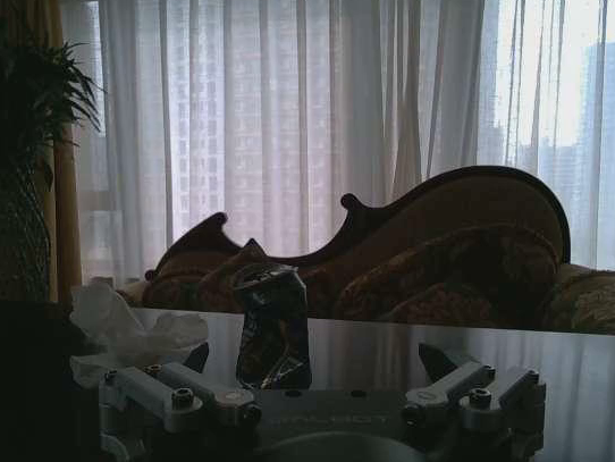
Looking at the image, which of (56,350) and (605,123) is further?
(605,123)

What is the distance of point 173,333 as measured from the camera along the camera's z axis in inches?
14.72

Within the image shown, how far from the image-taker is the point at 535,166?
2169 mm

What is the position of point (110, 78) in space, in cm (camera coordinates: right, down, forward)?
(-112.4, -86.6, 251.4)

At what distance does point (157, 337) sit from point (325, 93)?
6.935 ft

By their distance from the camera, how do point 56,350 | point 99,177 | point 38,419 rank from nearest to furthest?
point 38,419, point 56,350, point 99,177

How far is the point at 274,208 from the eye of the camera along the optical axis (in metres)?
2.400

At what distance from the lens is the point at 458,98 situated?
7.279ft

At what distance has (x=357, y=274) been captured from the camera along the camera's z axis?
1620 mm

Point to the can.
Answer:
[271,326]

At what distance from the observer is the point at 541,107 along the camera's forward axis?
214.9 centimetres

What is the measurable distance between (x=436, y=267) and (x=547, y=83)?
128.8 cm

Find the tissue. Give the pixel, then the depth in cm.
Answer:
(118,330), 36.4 cm

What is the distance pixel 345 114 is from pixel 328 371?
2.067 meters

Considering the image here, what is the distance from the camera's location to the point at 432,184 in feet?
5.530

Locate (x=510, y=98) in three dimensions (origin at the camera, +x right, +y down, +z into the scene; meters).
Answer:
(0.970, -0.635, 2.176)

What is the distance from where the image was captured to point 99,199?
258.4cm

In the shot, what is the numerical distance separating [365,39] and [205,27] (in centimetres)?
85.8

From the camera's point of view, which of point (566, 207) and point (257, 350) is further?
point (566, 207)
